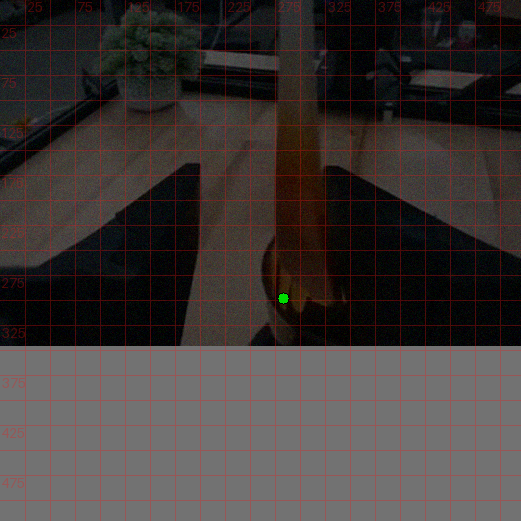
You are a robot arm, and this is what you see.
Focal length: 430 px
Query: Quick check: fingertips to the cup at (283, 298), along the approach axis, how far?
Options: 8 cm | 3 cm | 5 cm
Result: 8 cm
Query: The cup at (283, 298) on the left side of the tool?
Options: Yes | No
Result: No
